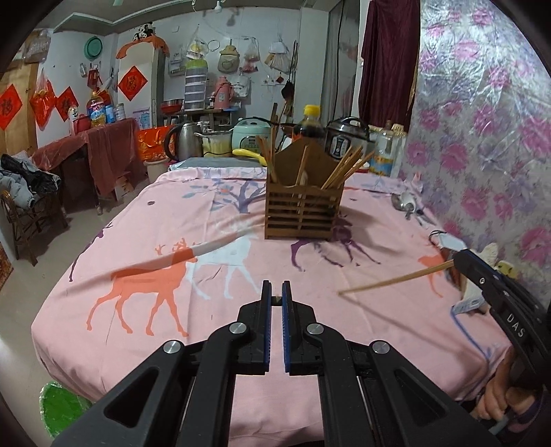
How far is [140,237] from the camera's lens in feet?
1.277

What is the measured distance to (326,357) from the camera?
0.063 m

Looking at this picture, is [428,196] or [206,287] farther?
[428,196]

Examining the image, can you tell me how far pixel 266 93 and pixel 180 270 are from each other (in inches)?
97.71

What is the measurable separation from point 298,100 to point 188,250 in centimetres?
230.6

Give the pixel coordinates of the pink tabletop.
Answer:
[138, 327]

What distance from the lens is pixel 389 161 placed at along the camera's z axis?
830 mm

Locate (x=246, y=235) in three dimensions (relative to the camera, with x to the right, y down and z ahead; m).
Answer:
(-0.062, 0.003, 0.429)

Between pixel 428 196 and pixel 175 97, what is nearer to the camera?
pixel 428 196

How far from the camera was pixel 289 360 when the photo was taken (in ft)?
0.215

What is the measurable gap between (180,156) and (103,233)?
0.731m

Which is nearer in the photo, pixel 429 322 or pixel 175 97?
pixel 429 322

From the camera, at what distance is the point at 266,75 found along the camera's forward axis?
1976mm

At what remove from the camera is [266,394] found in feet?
0.597

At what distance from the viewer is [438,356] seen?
0.204 metres

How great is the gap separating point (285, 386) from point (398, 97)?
1.020m

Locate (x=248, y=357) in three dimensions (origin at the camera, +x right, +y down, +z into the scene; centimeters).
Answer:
(-1.0, 4.5, 6.8)

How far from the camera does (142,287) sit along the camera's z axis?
0.935 feet
